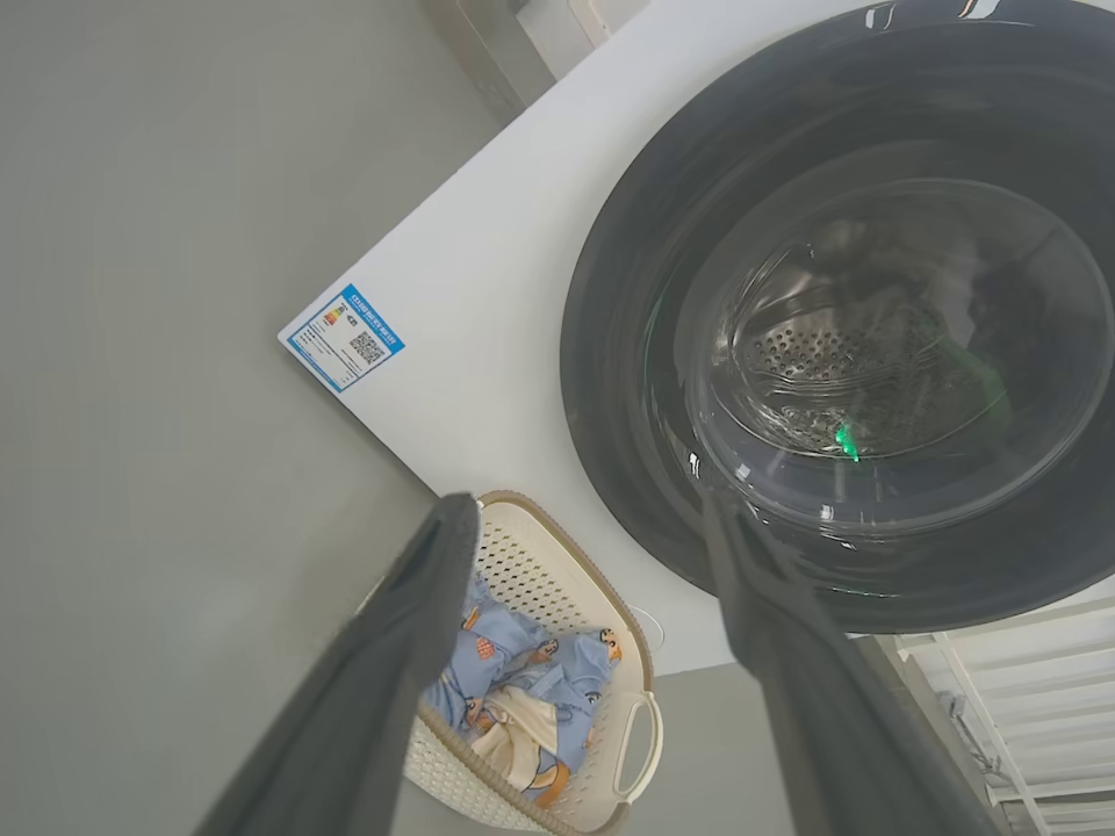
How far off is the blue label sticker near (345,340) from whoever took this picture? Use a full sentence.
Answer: The camera's distance to the blue label sticker near (345,340) comes out to 19.8 inches.
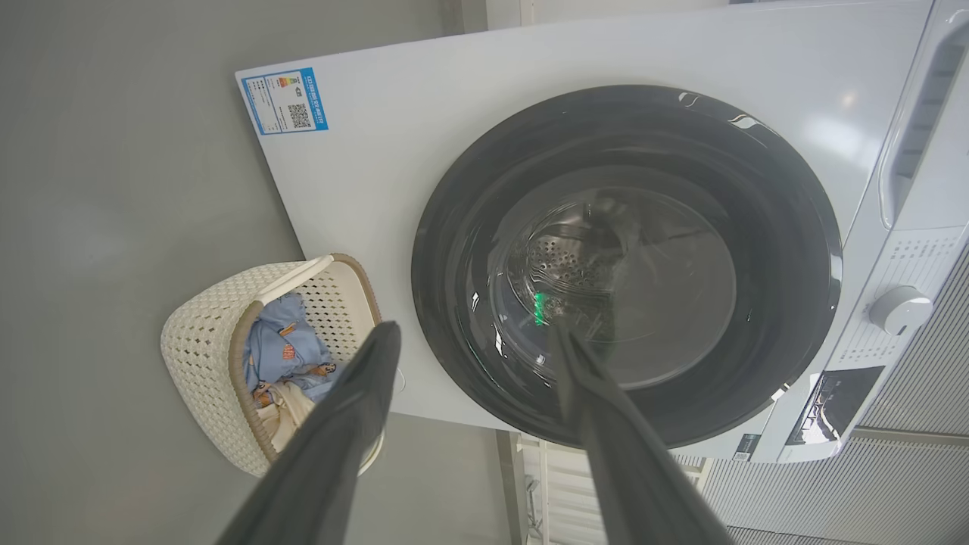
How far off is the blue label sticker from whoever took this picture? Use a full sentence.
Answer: The camera's distance to the blue label sticker comes out to 16.8 inches.
